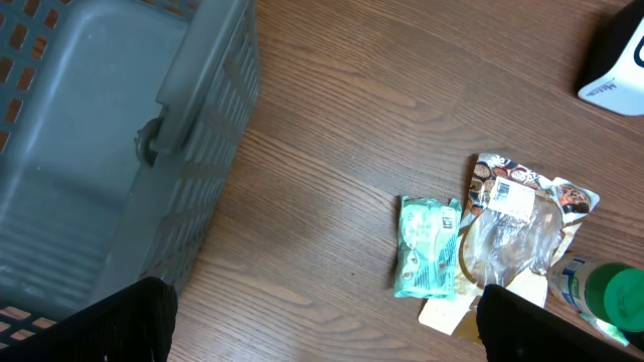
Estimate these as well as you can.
**Advance the TCP 57 cm along its approach direction: would it remain short of the teal packet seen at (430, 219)? Return a boolean.**
False

**how much sideways and how much vertical for the gripper to target the grey basket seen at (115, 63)
In cm, please. Digits only. Count left and down as positive.**
(24.5, -3.0)

**if the hand moves 70 cm straight ahead, does it still fall short of the grey basket
Return a boolean.**
False

**How far to the side of the end effector does the teal packet lie (cm)? Digits only. Count left as positive.**
-12.8

